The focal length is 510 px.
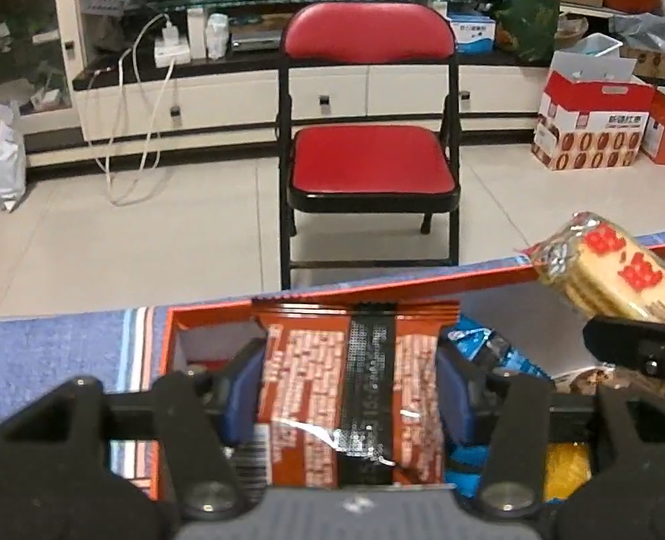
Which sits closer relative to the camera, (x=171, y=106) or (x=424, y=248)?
(x=424, y=248)

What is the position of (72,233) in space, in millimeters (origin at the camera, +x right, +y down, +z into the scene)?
(-635, -77, 1113)

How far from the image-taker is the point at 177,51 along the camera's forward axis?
1.182 m

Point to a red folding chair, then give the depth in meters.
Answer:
(369, 129), 0.920 meters

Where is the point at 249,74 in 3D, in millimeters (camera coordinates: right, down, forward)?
(-219, -497, 1216)

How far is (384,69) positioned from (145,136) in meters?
0.671

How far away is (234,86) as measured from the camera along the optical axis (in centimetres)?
122.8

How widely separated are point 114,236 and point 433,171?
74.7 cm

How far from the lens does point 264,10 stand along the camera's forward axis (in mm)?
1282

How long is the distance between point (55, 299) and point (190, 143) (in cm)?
57.3

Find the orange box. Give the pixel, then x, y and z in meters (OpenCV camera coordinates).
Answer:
(213,316), at (-0.051, 0.021, 0.215)

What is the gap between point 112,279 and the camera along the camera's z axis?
0.998m

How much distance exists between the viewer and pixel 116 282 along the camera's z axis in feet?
3.247

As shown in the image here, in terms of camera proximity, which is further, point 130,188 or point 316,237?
point 130,188

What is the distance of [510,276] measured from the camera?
9.19 inches

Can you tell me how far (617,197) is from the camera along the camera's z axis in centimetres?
125.5

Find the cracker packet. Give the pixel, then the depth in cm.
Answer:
[624, 282], 16.5 cm

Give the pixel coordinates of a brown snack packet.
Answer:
[349,386]

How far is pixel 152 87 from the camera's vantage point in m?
1.189

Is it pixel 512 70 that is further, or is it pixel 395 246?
pixel 512 70

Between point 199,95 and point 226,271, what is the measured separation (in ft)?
1.667
